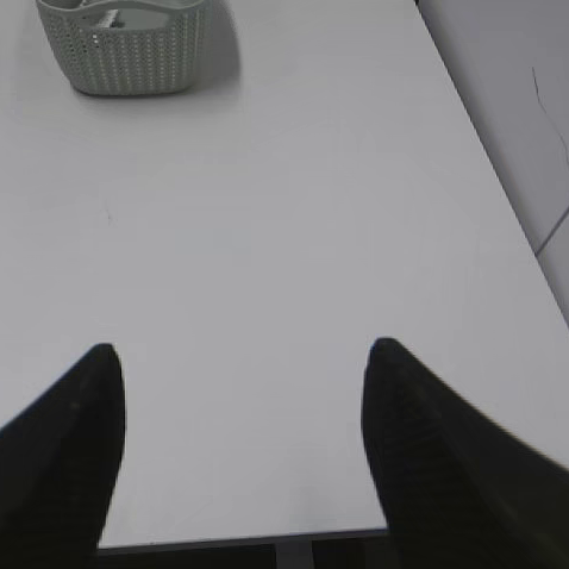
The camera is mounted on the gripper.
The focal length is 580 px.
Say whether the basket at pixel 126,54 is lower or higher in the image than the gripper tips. higher
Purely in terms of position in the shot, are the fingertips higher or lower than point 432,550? higher
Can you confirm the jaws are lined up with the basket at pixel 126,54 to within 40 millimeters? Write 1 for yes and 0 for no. 0
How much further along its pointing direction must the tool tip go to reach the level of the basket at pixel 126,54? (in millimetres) 418
